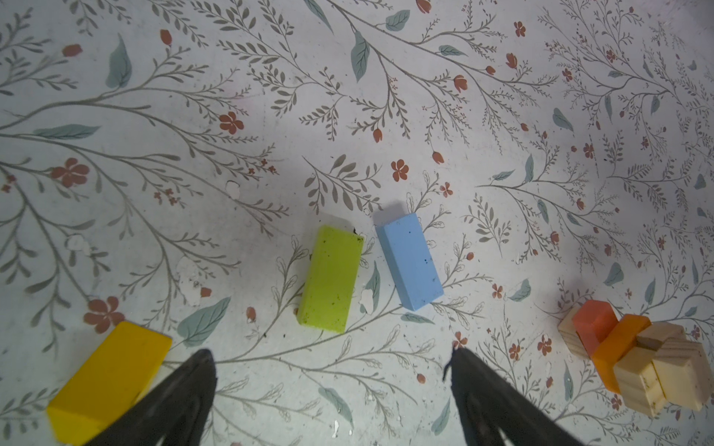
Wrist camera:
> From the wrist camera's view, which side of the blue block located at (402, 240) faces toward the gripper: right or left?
left
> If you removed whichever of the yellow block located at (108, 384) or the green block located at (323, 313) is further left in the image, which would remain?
the green block
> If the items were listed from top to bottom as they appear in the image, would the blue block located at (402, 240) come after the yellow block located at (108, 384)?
no
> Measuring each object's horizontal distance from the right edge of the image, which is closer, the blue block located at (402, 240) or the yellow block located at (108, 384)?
the blue block
